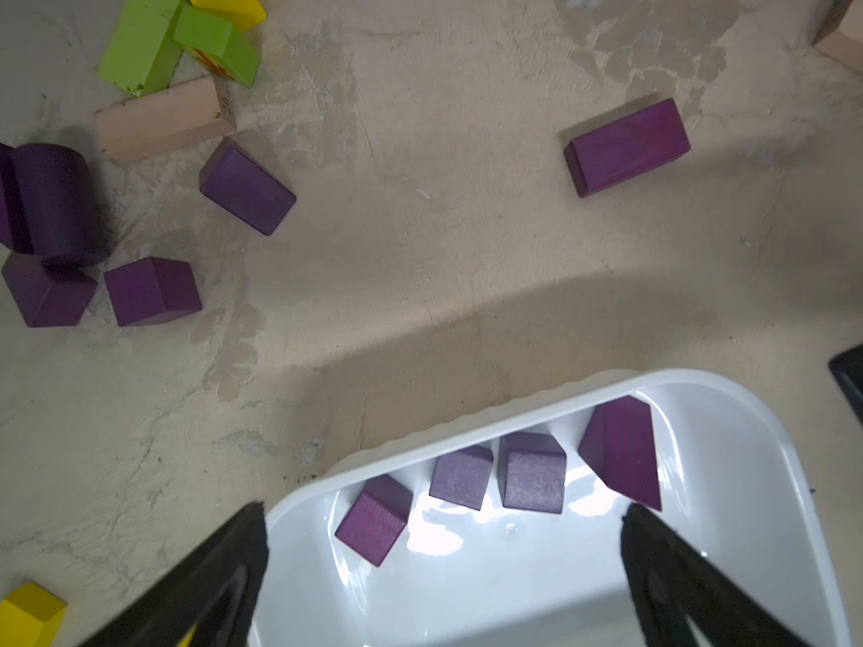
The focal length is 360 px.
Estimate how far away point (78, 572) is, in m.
0.232
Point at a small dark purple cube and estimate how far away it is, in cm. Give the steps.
Position in the image: (461, 475)
Opposite edges: (435, 466), (488, 480)
Size in the image = sqrt((488 - 435)^2 + (480 - 466)^2) = 55 px
True size ≈ 3.0 cm
Distance from the camera = focal length * true size / size in the image = 360 * 3.0 / 55 = 19.6 cm
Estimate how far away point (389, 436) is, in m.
0.221
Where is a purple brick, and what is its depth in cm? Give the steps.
Position in the image: (637, 142)
Opposite edges: (615, 121), (637, 175)
Size in the image = sqrt((637 - 615)^2 + (175 - 121)^2) = 58 px
True size ≈ 3.0 cm
Distance from the camera = focal length * true size / size in the image = 360 * 3.0 / 58 = 18.6 cm
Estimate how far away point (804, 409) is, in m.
0.210
